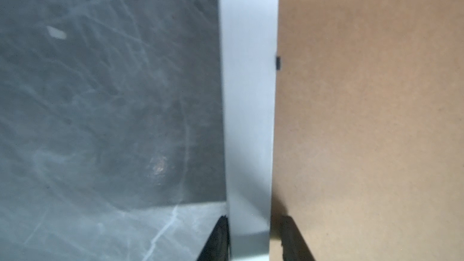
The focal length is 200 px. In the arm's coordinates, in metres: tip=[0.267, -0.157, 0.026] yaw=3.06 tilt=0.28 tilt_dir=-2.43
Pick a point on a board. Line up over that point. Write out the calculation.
Board: pixel (416, 119)
Where the gripper would land: (256, 230)
Gap right in the picture ≈ 0.070 m
Gap up in the picture ≈ 0.050 m
Picture right, in the arm's axes = (cos(yaw), sin(yaw)) = (cos(3.06), sin(3.06)) = (-0.997, 0.082)
Picture up, in the arm's axes = (-sin(yaw), cos(yaw)) = (-0.082, -0.997)
Move = gap right × picture right + gap up × picture up = 0.070 × (-0.997, 0.082) + 0.050 × (-0.082, -0.997) = (-0.074, -0.044) m
Goal = tip + move = (0.267, -0.157) + (-0.074, -0.044) = (0.193, -0.201) m
Distance to move = √((-0.074)² + (-0.044)²) = 0.086 m
Lined up to begin with (within 0.02 m)? 0.086 ≥ 0.02, so no
